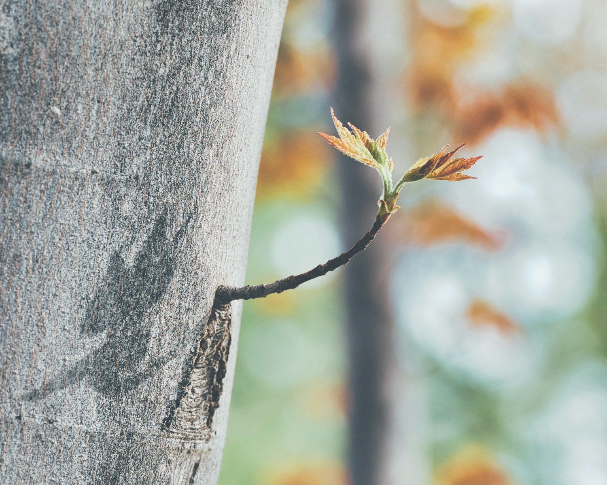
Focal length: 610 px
Give me the range from the camera to the orange-brown leaf @ (x=350, y=142). -> Around 22.2 cm.
How much distance separates the camera from the bark knot @ (x=202, y=379)? -> It's roughly 23.1 cm from the lens.
distance camera the thin twig @ (x=298, y=278) -> Its depth is about 22.3 cm.
Please give distance of the orange-brown leaf @ (x=350, y=142) from the bark knot @ (x=202, y=379). -> About 10.5 cm, straight-line.
